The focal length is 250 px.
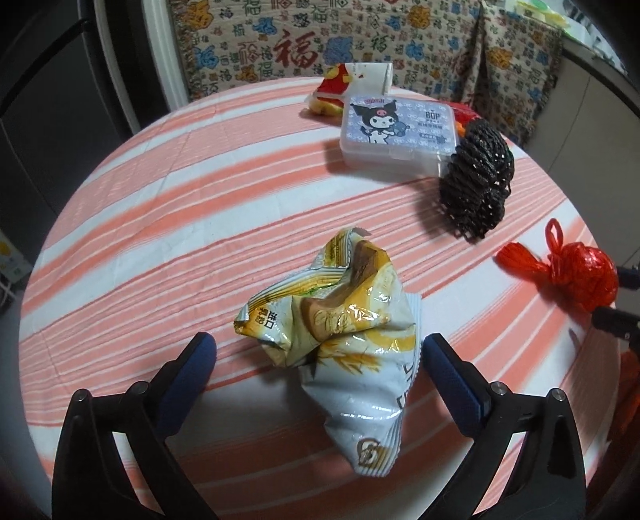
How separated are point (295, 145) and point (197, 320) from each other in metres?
0.169

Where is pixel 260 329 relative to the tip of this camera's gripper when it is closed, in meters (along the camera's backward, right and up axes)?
(0.056, -0.018, 0.014)

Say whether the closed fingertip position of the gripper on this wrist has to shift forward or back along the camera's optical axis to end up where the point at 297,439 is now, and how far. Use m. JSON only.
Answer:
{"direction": "back", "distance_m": 0.044}

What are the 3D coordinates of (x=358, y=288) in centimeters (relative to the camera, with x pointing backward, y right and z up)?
(-7.2, 1.2, -0.7)

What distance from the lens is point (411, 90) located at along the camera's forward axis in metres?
0.658

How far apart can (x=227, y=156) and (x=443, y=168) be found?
180 millimetres

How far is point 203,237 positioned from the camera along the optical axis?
0.481 feet

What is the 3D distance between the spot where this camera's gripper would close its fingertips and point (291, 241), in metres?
0.053

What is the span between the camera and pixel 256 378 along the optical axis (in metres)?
0.102

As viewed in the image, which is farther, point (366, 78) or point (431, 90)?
point (431, 90)

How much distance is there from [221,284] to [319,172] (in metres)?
0.112

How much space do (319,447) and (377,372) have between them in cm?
5.4

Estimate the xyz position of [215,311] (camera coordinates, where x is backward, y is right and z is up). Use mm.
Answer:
(-120, -54, -25)

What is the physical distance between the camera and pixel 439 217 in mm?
158

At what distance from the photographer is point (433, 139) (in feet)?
0.480

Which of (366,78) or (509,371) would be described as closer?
(509,371)

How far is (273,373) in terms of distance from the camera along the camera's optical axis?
4.07 inches

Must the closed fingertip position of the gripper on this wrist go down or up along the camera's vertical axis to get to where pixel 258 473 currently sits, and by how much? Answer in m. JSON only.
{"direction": "down", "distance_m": 0.056}

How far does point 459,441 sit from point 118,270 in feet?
0.751

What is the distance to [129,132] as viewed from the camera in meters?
0.452

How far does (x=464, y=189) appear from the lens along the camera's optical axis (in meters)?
0.128

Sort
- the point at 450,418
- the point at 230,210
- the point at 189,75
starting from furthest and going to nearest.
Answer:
the point at 189,75
the point at 230,210
the point at 450,418

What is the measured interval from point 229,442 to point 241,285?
0.082m

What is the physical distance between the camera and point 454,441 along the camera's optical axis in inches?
3.20

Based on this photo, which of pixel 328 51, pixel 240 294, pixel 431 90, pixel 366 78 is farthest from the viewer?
pixel 431 90

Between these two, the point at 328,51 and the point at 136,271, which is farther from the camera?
the point at 328,51

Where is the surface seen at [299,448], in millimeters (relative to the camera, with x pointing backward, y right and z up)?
(-84, -8, -79)
